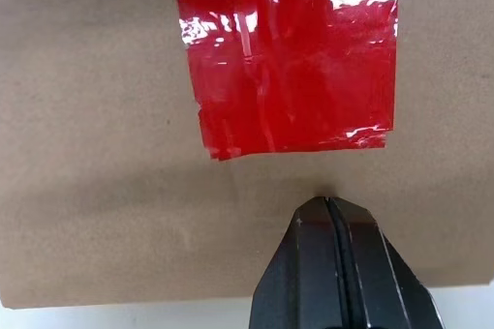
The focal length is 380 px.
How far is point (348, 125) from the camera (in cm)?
8.1
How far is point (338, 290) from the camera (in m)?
0.06
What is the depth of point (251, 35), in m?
0.07
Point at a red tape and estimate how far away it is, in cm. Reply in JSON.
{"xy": [289, 33], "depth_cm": 7.1}
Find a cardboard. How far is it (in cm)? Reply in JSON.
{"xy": [114, 207], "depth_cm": 9.2}
